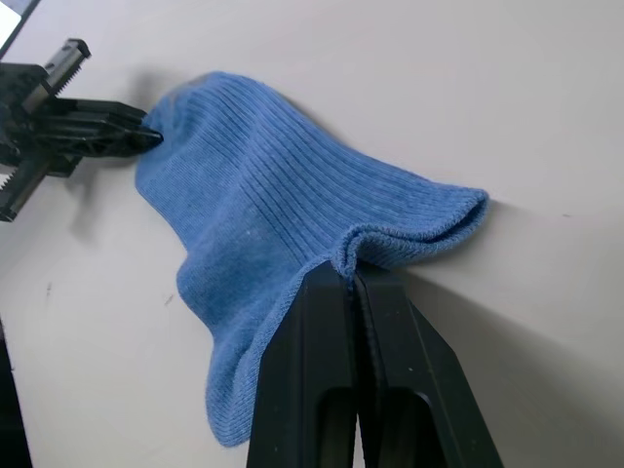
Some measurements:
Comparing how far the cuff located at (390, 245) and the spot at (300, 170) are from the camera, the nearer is the cuff located at (390, 245).
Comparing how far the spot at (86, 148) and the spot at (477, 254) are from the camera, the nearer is the spot at (477, 254).
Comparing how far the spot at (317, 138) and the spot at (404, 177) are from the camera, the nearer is the spot at (404, 177).
